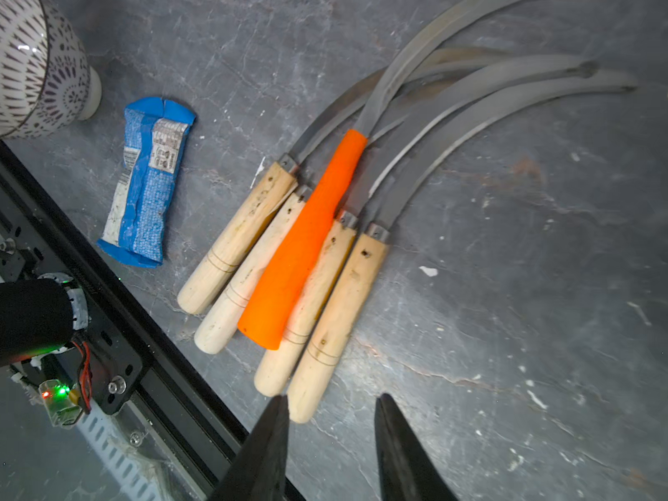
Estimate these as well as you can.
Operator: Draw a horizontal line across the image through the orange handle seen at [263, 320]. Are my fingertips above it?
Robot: No.
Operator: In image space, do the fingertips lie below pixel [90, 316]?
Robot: Yes.
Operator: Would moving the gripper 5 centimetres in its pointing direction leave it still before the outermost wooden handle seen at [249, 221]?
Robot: Yes.
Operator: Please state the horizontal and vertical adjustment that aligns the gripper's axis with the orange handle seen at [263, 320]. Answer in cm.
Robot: Aligning the claw with the orange handle seen at [263, 320] in the end effector's frame takes 4.5 centimetres left and 2.9 centimetres down.
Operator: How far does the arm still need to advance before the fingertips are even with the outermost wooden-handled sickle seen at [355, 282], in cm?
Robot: I'd say 9.2 centimetres.
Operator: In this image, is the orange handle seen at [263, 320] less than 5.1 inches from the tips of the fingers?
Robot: Yes.
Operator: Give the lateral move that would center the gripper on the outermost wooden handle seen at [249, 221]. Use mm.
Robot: Something like 61 millimetres left.
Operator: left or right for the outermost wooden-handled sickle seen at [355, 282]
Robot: For the outermost wooden-handled sickle seen at [355, 282], it's right.
